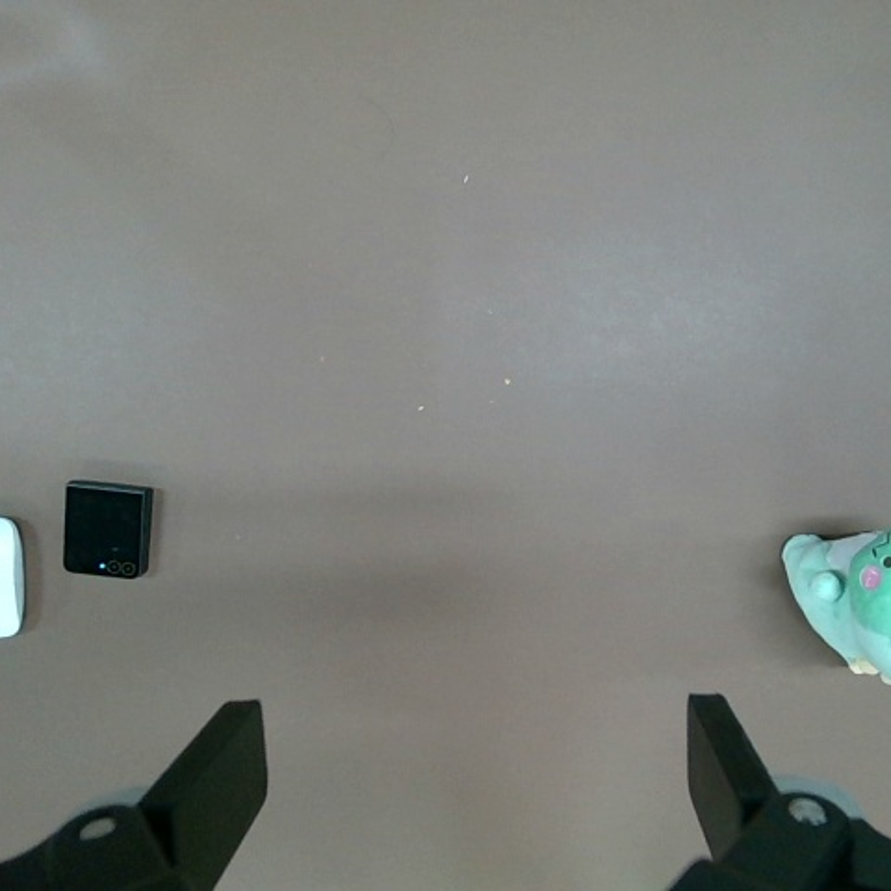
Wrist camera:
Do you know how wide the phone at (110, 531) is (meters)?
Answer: 0.076 meters.
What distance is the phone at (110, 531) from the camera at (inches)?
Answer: 25.2 inches.
